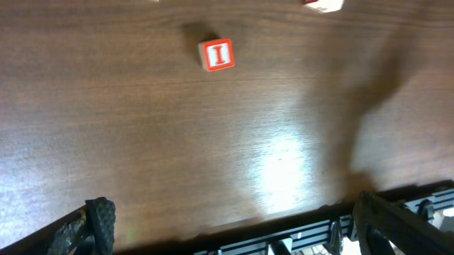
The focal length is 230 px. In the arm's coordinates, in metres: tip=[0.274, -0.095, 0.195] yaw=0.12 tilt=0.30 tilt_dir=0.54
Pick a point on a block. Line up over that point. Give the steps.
Block: pixel (215, 49)
Spot straight below the gripper: (180, 101)
Error right in the picture ≈ 0.037 m
Error up in the picture ≈ 0.061 m
Picture right, in the arm's axes = (cos(yaw), sin(yaw)) = (cos(0.12), sin(0.12)) = (0.993, 0.120)
Picture up, in the arm's axes = (-sin(yaw), cos(yaw)) = (-0.120, 0.993)
Move = error right × picture right + error up × picture up = 0.037 × (0.993, 0.120) + 0.061 × (-0.120, 0.993) = (0.029, 0.065) m
New position = tip + move = (0.274, -0.095) + (0.029, 0.065) = (0.303, -0.030) m
Length of the move = √(0.029² + 0.065²) = 0.071 m
Lined up before the move (within 0.02 m)? 0.071 ≥ 0.02, so no
